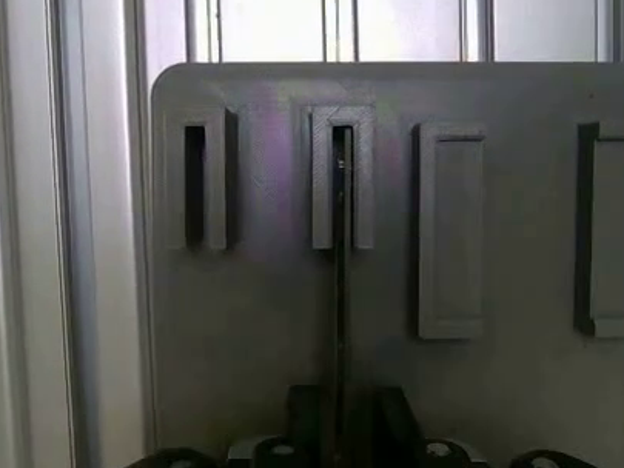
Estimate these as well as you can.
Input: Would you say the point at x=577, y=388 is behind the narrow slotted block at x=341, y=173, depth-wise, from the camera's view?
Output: yep
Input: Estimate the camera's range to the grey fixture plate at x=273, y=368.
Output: 17.3cm
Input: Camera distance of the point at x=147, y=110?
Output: 17.3cm
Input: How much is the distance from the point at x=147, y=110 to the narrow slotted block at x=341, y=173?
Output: 6.3cm
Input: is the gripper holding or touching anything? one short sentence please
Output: it seems to be holding a thin, dark, upright strip between its fingers.
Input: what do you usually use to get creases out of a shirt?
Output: an iron
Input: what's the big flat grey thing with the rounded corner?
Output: a panel with raised holders
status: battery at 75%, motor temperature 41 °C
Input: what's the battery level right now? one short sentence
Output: the battery is at 75%.
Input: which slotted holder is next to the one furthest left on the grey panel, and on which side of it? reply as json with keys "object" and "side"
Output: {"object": "another grey slotted holder", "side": "right"}
